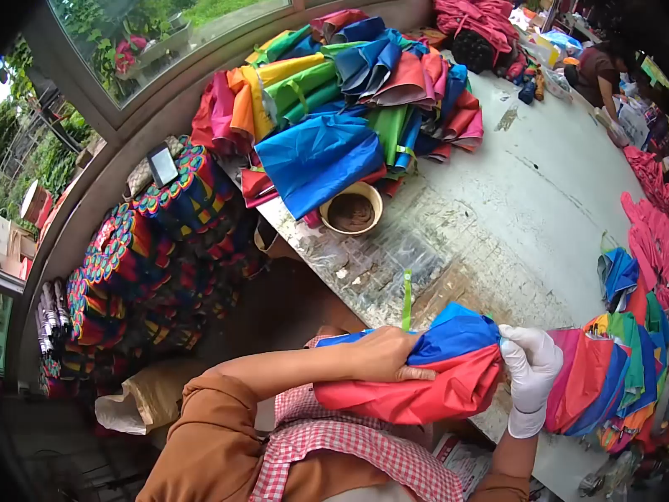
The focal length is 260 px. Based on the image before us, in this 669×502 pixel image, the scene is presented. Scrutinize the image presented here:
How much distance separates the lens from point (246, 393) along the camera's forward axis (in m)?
0.28

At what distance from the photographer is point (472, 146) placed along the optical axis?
69.3 cm

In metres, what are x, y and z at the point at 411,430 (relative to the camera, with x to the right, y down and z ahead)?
(0.131, 0.312, 0.351)

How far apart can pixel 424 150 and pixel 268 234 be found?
0.57m

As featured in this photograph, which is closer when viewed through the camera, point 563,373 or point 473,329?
point 473,329

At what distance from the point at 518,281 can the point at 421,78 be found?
607mm

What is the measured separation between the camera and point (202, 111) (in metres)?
0.61

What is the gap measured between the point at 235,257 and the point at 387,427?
92.6 cm

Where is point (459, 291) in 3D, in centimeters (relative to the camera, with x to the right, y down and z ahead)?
(30.4, 9.8, 56.6)

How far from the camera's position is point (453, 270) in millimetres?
582

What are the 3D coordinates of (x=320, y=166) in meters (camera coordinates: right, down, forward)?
(-0.034, -0.207, 0.608)

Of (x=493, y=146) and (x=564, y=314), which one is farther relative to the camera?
(x=493, y=146)

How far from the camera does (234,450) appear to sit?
0.16 metres

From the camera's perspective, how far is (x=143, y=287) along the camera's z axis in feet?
2.33

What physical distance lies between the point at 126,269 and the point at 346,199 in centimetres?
68.2

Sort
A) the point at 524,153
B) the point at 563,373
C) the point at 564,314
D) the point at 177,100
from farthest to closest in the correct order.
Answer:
the point at 524,153, the point at 177,100, the point at 564,314, the point at 563,373

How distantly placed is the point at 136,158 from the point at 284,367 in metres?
0.77

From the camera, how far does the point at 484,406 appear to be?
0.731 ft

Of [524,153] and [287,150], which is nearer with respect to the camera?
[287,150]

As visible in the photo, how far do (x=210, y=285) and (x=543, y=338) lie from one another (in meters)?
1.11

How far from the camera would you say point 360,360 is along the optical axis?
0.966ft

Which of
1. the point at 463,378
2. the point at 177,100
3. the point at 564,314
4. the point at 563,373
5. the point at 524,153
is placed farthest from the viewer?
the point at 524,153

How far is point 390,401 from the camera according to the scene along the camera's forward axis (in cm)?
28.4
